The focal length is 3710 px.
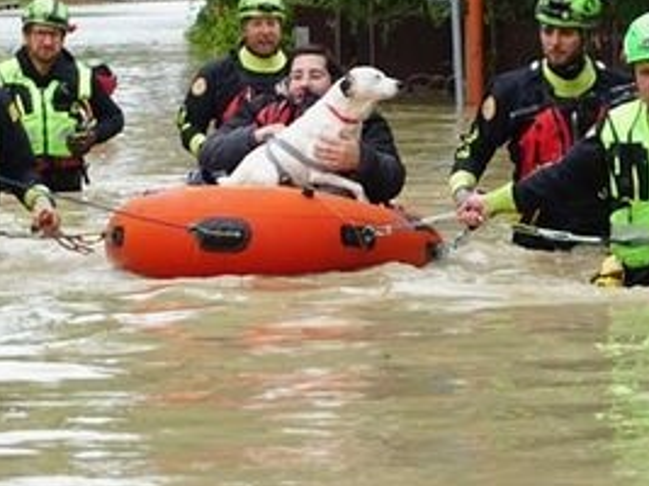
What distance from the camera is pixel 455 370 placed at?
43.9ft

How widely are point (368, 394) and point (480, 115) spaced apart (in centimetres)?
498

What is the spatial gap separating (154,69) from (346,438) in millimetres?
38017

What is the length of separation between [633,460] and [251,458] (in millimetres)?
1127

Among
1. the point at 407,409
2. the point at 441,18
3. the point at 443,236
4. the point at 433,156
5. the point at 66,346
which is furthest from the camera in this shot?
the point at 441,18

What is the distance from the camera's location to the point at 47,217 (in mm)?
16227

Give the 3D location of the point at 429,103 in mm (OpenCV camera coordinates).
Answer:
(1028, -1375, 36484)

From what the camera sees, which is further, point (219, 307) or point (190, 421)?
point (219, 307)

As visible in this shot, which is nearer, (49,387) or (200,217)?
(49,387)

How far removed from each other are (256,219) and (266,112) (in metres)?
1.63

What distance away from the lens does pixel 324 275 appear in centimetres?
1676

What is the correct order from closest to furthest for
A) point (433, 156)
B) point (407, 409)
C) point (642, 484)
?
point (642, 484) → point (407, 409) → point (433, 156)

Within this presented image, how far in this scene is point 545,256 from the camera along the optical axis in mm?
17783

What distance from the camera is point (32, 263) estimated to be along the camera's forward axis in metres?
18.2

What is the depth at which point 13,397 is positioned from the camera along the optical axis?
12724 millimetres

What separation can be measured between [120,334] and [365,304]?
1.35 meters

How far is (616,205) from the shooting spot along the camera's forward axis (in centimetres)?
1451

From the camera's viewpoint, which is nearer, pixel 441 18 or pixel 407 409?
pixel 407 409

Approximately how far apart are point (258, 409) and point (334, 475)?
1748mm

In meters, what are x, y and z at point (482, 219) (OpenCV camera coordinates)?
(0.65, -0.09, 15.18)

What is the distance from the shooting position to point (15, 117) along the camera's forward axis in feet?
56.6

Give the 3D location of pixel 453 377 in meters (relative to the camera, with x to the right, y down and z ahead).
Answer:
(0.46, 0.48, 13.13)

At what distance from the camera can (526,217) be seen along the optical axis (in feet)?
51.3
